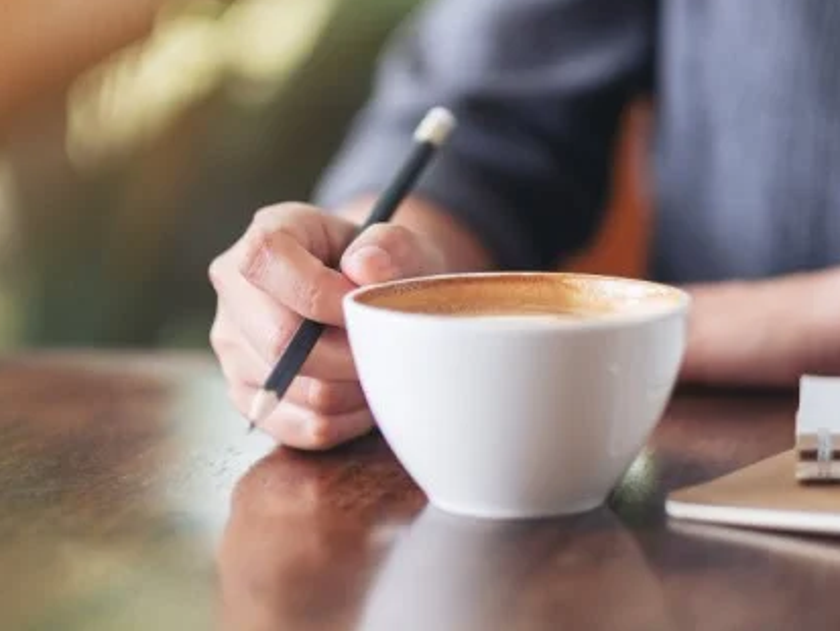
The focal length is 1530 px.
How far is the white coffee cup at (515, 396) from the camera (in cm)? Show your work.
Endpoints: (349, 346), (684, 346)
Actual size: about 13.5 cm
Size in the image = 684 - 349 = 335 px
Depth = focal length * actual size / size in the image = 1530 * 13.5 / 335 = 61.7 cm
